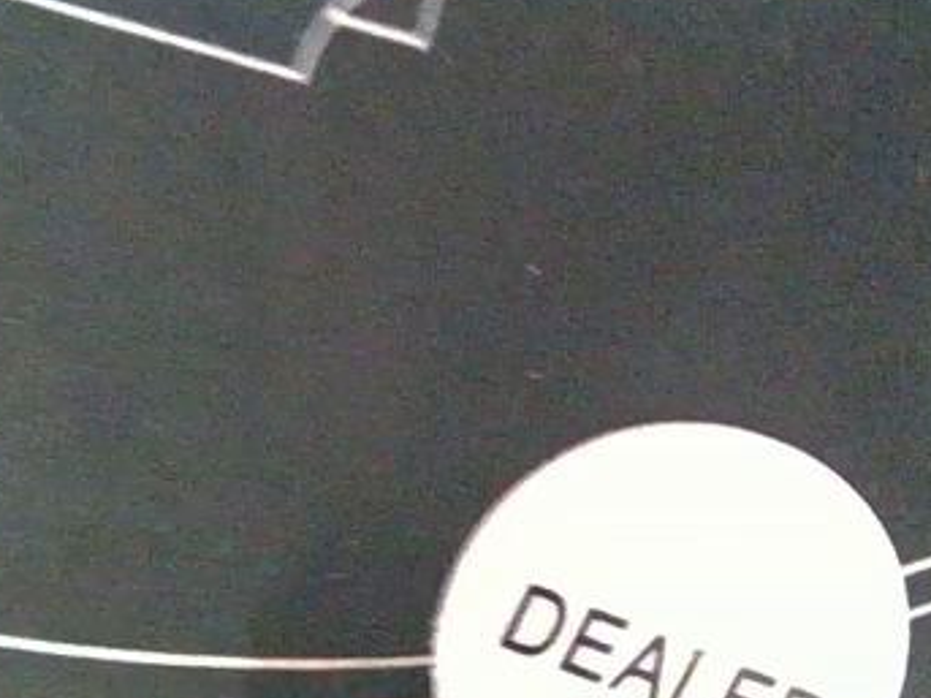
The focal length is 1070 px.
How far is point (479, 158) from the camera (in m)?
0.094
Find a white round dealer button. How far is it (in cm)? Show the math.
Location: (693, 577)
Edge pixels: (434, 670), (907, 604)
Size in the image = sqrt((907 - 434)^2 + (670 - 604)^2) = 478 px
True size ≈ 4.8 cm
Depth = focal length * true size / size in the image = 1070 * 4.8 / 478 = 10.7 cm
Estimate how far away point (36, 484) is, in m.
0.097
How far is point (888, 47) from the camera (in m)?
0.095
